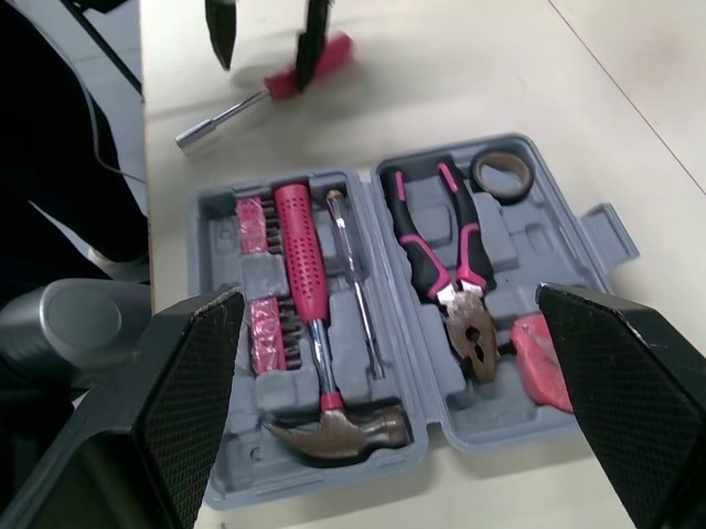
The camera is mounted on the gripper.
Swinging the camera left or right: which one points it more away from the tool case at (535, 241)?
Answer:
Left
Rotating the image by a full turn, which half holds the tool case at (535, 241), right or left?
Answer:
Right
